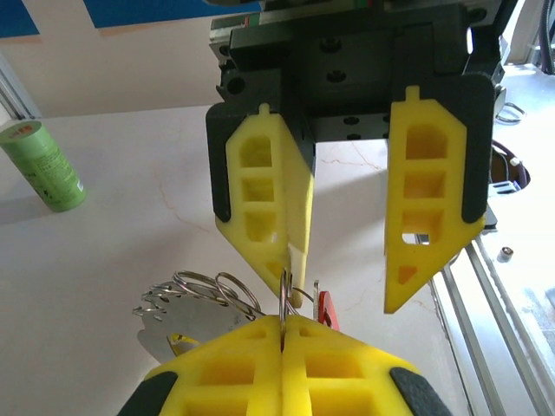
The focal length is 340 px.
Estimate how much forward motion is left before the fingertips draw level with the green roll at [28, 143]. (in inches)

Approx. 12 in

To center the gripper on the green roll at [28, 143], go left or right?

Left

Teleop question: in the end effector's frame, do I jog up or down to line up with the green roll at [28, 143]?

Down

